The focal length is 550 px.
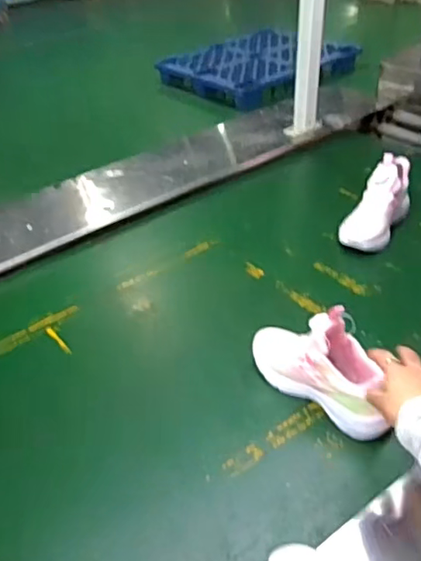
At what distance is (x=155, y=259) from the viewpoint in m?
1.100

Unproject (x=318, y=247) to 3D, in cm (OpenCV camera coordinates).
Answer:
(20.9, -5.9, 111.4)

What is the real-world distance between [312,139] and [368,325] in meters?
0.723

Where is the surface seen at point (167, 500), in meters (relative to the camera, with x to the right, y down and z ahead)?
(-0.055, 0.278, 0.667)

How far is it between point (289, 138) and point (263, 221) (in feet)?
1.205

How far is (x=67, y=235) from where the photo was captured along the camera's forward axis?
46.76 inches

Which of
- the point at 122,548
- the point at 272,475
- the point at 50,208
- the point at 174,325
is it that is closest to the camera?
the point at 122,548

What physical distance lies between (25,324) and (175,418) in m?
0.343

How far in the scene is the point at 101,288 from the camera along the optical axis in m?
1.020

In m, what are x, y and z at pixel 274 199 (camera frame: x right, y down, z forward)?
(0.140, -0.174, 1.274)

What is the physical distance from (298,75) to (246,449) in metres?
1.002

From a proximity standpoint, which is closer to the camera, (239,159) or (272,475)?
(272,475)

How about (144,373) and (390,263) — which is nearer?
(144,373)

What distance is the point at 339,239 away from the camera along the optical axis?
1.108 meters

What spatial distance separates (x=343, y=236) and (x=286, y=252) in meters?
0.111

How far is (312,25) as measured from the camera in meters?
1.347

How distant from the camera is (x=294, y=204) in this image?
1256 mm

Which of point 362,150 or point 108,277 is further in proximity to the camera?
point 362,150

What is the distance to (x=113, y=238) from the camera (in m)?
1.173

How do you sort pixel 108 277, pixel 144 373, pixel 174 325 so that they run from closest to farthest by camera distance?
pixel 144 373 → pixel 174 325 → pixel 108 277

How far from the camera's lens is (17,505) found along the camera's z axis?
68.3 centimetres

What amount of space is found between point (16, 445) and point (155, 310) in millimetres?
334

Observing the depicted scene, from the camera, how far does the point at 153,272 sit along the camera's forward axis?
1.067 meters
